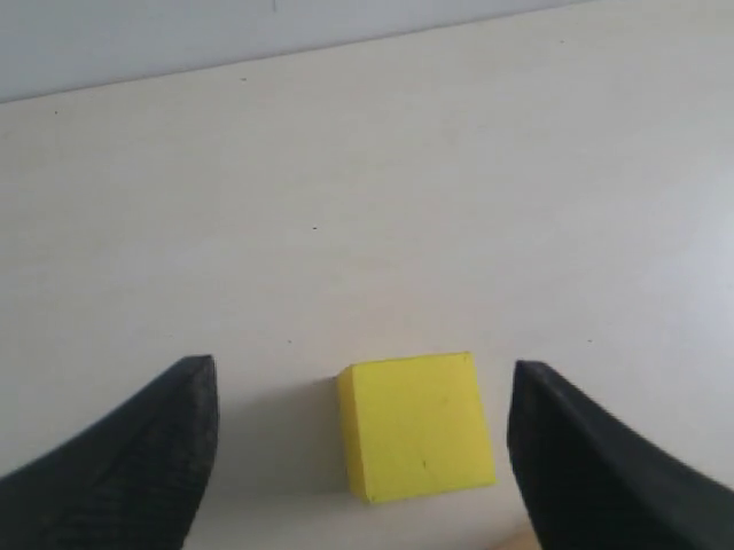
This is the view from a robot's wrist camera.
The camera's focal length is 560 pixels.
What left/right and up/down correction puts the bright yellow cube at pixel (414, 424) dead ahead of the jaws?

Right by 21 mm; down by 95 mm.

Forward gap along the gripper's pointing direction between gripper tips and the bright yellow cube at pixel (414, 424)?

114 mm.

